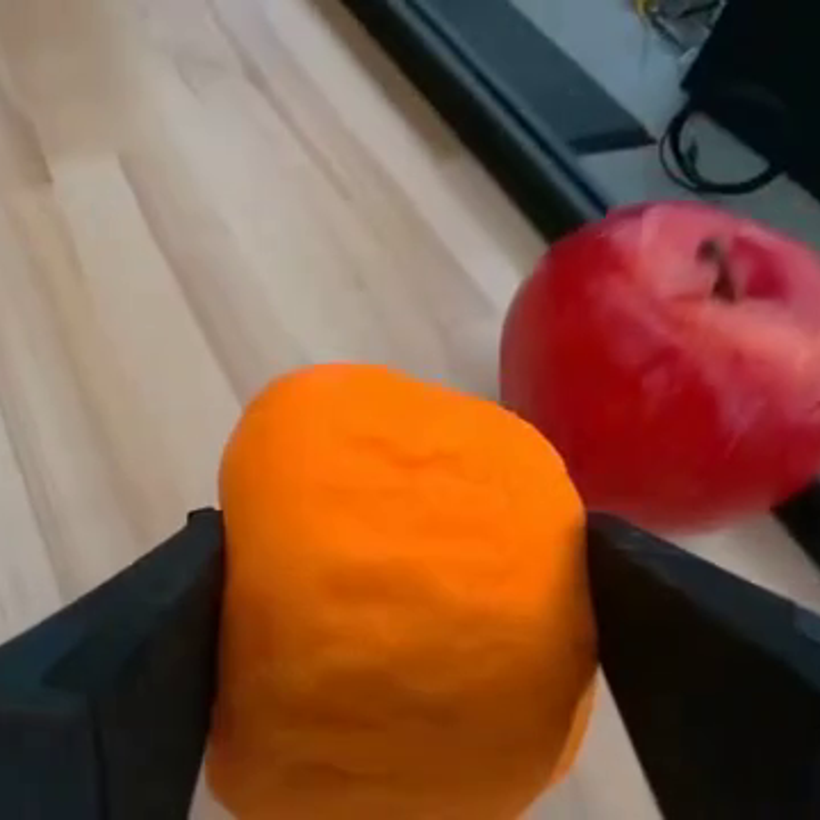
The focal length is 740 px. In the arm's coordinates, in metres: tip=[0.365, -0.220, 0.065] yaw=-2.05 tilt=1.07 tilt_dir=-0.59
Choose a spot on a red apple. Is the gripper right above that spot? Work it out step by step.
Red apple: pixel (682, 354)
Going straight down, the gripper lands at: (415, 538)
Gap right in the picture: about 0.060 m
Gap up in the picture: about 0.050 m
Picture right, in the arm's axes = (cos(yaw), sin(yaw)) = (cos(-2.05), sin(-2.05)) = (-0.461, -0.887)
Picture up, in the arm's axes = (-sin(yaw), cos(yaw)) = (0.887, -0.461)
Move = gap right * picture right + gap up * picture up = 0.060 * (-0.461, -0.887) + 0.050 * (0.887, -0.461) = (0.017, -0.076) m
Target = tip + move = (0.365, -0.220) + (0.017, -0.076) = (0.382, -0.296) m
Length of the move = sqrt(0.017^2 + (-0.076)^2) = 0.078 m
Lined up (within 0.02 m)? 0.078 >= 0.02, so no
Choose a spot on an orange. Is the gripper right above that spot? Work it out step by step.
Orange: pixel (397, 568)
Going straight down, the gripper lands at: (415, 538)
Gap right in the picture: about -0.008 m
Gap up in the picture: about -0.013 m
Picture right, in the arm's axes = (cos(yaw), sin(yaw)) = (cos(-2.05), sin(-2.05)) = (-0.461, -0.887)
Picture up, in the arm's axes = (-sin(yaw), cos(yaw)) = (0.887, -0.461)
Move = gap right * picture right + gap up * picture up = -0.008 * (-0.461, -0.887) + (-0.013) * (0.887, -0.461) = (-0.008, 0.013) m
Target = tip + move = (0.365, -0.220) + (-0.008, 0.013) = (0.357, -0.207) m
Length of the move = sqrt((-0.008)^2 + 0.013^2) = 0.015 m
Lined up (within 0.02 m)? 0.015 < 0.02, so yes
